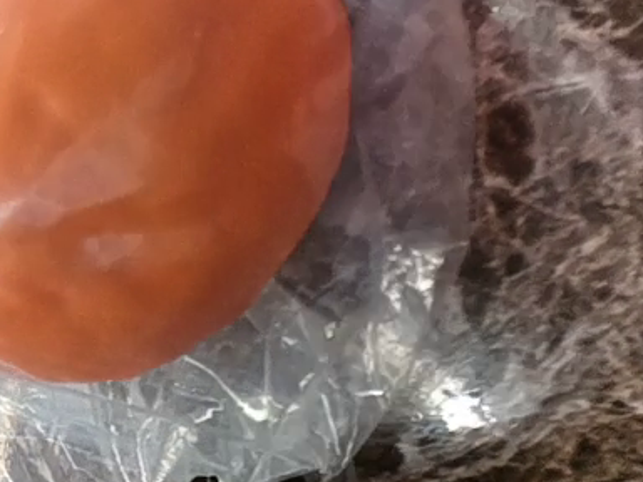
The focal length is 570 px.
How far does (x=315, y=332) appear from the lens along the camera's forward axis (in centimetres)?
9.6

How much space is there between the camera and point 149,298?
6.4 cm

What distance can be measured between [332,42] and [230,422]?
2.86 inches

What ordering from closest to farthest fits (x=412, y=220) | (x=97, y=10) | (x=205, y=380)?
(x=97, y=10), (x=412, y=220), (x=205, y=380)

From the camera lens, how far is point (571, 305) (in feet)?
0.226

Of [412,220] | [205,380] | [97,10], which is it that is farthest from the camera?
[205,380]

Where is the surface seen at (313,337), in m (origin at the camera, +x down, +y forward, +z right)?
(0.016, 0.096, -0.001)

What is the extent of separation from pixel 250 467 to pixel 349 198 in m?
0.055

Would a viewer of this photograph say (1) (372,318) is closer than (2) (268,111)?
No

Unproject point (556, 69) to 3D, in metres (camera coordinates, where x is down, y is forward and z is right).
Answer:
(-0.022, 0.069, 0.031)

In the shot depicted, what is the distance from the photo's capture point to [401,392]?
86mm

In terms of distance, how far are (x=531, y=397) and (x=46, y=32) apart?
76 millimetres

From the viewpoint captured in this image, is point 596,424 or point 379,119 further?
point 379,119

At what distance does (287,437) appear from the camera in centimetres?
9.9

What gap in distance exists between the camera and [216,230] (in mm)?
64

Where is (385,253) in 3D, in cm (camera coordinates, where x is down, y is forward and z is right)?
(0.2, 8.8, 1.0)

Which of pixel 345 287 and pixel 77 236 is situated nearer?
pixel 77 236

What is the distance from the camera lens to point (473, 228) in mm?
78

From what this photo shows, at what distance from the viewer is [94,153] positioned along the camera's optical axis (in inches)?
2.33

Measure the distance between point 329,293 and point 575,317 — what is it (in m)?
0.041

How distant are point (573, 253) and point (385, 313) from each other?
0.031 metres

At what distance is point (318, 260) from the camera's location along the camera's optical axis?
96 mm

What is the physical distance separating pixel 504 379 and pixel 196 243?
45mm
